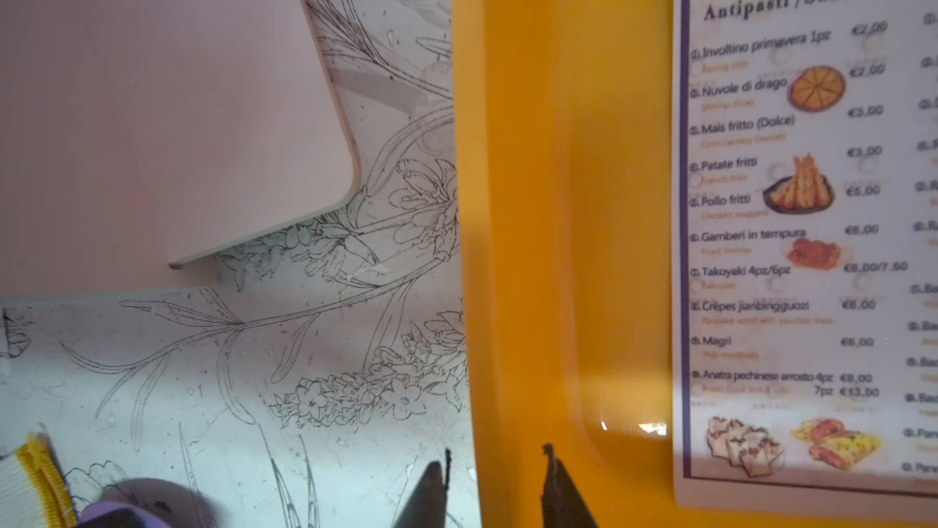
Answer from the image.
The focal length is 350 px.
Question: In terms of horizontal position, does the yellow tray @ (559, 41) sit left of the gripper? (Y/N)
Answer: N

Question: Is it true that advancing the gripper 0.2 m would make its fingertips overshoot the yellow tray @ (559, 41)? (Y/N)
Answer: Y

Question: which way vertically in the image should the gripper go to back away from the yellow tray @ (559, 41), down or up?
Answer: down

